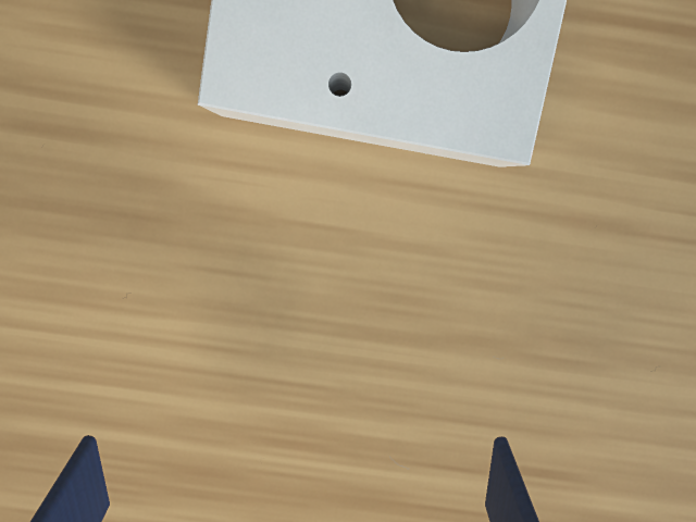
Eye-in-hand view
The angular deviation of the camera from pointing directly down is 9 deg.
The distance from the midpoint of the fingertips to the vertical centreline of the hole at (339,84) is 8.8 cm.
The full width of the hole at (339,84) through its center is 0.6 cm.
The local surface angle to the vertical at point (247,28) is 90 deg.
